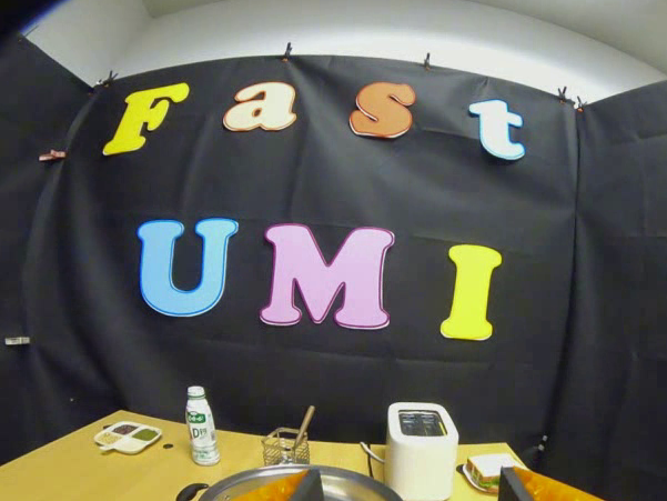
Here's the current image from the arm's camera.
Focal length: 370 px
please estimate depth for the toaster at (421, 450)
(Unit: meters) 0.490 m
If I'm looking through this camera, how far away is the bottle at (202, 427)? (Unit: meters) 0.641 m
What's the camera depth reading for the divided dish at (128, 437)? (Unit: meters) 0.677 m
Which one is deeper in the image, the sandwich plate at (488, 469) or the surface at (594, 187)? the surface at (594, 187)
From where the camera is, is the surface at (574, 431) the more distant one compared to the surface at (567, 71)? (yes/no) no
